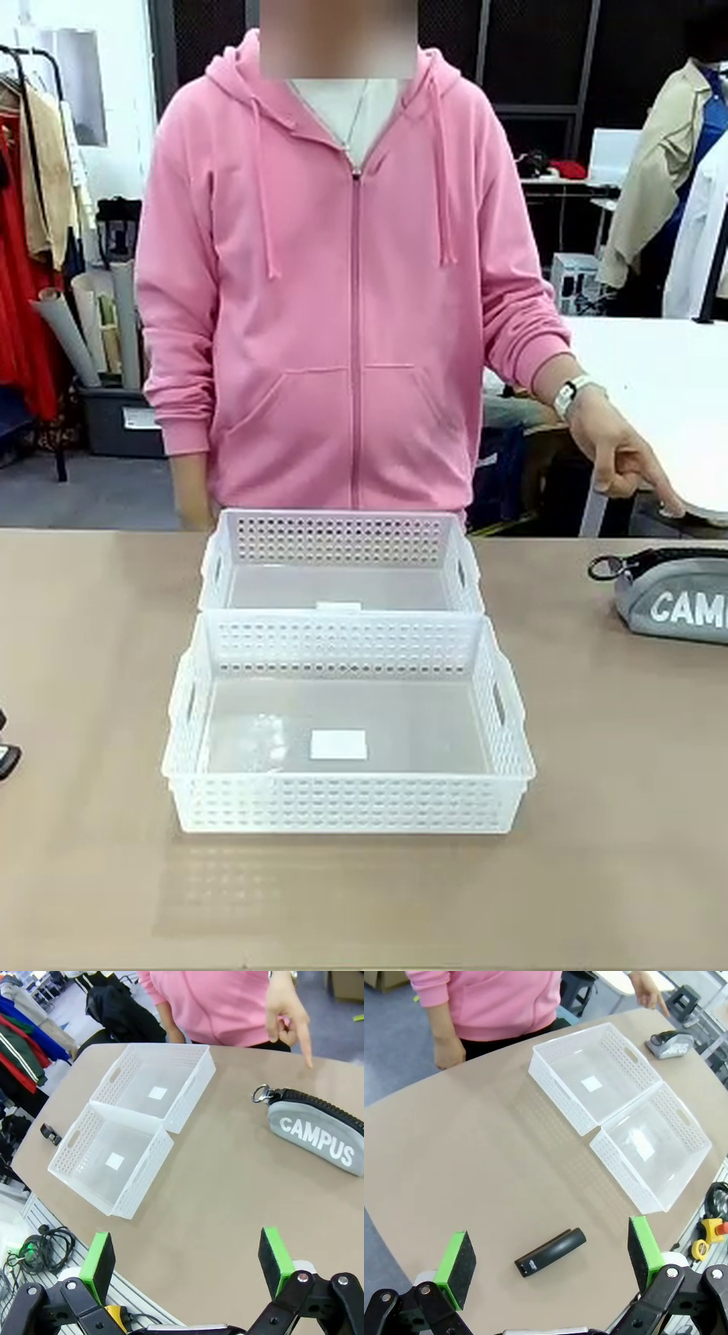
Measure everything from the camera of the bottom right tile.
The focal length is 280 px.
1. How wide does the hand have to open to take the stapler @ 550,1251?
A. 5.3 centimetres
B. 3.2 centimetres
B
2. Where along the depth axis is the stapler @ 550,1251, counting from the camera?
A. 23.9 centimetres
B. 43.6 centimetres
B
